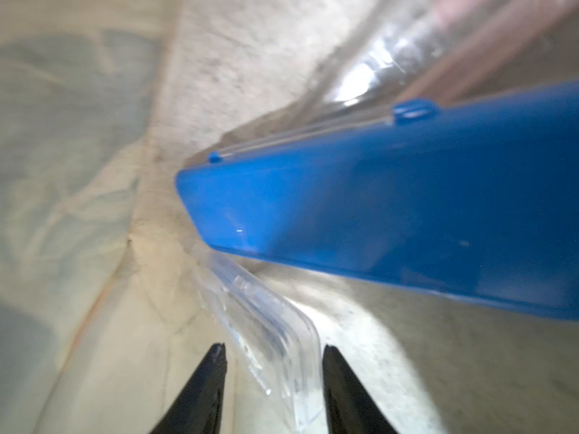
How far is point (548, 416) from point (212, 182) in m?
0.14

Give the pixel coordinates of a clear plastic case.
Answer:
(261, 323)

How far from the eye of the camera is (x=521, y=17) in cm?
6.3

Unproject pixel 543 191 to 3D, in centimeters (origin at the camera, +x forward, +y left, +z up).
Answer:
(5.1, -5.1, 0.5)

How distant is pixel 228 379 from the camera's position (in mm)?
184

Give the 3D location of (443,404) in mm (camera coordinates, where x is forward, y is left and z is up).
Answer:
(101, -62, -71)

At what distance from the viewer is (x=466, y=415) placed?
96 mm

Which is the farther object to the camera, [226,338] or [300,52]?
[226,338]

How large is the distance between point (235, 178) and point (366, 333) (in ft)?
0.30

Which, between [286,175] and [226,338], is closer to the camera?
[286,175]

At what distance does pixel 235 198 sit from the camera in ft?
0.35

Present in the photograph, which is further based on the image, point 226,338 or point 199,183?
point 226,338

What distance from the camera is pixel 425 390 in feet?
0.34

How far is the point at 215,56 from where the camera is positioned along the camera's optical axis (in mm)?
90

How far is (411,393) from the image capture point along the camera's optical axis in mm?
109

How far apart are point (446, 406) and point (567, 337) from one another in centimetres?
5.0

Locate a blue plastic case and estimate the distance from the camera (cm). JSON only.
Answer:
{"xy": [411, 214], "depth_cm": 6.7}

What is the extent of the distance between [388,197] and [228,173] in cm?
6.4

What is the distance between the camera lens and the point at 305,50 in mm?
82
